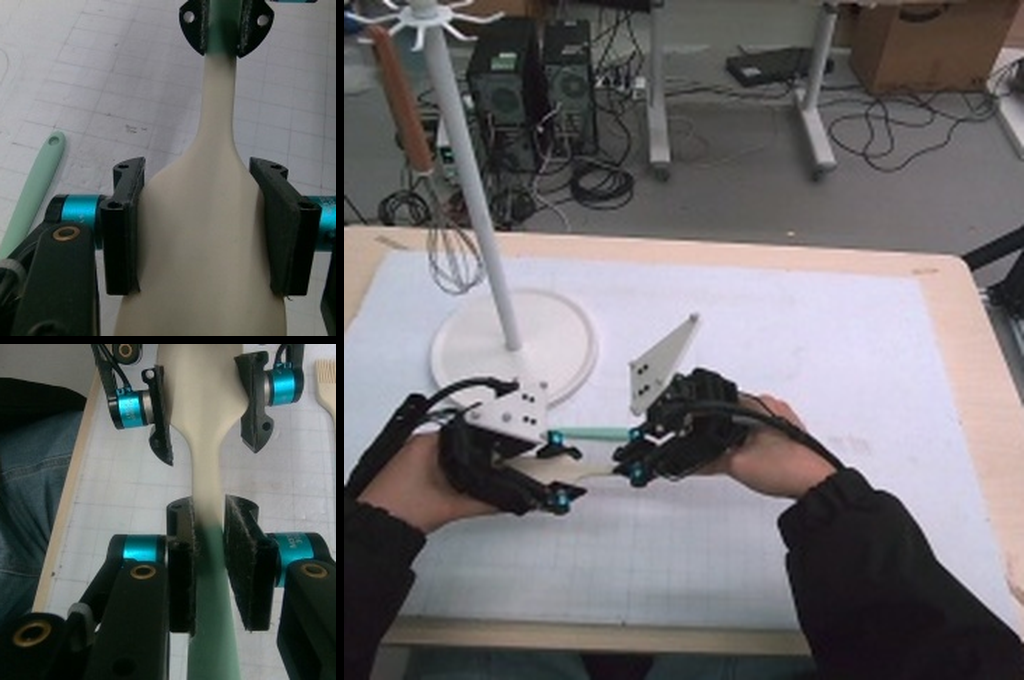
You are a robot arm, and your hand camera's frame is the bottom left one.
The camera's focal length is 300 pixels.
[INFO] lens-to-mint-green handle near column 216, row 638 distance: 8.2 centimetres.
[INFO] point column 107, row 448 z distance from camera: 25.4 centimetres.
[INFO] depth at point column 226, row 482: 23.2 centimetres.
[INFO] camera range to point column 6, row 426: 34.6 centimetres.
[INFO] depth at point column 269, row 490: 22.6 centimetres.
[INFO] point column 210, row 521 depth estimate: 9.6 centimetres.
[INFO] the mint-green handle near column 216, row 638 to point column 107, row 448 dist: 20.3 centimetres.
[INFO] point column 210, row 521 → point column 226, row 482 length: 14.2 centimetres.
